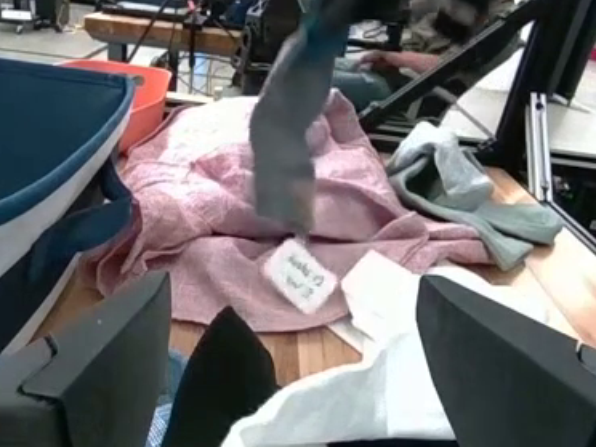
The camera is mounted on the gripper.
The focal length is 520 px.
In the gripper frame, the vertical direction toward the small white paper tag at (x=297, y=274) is down.
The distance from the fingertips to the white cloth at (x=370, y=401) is 0.111 m.
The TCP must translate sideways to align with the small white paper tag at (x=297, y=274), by 0.028 m to the right.
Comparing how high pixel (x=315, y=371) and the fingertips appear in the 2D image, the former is lower.
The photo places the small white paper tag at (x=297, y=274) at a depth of 0.419 m.
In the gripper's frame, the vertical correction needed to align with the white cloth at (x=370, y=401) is 0.080 m down.
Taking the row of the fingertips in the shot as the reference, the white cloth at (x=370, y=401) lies below it.
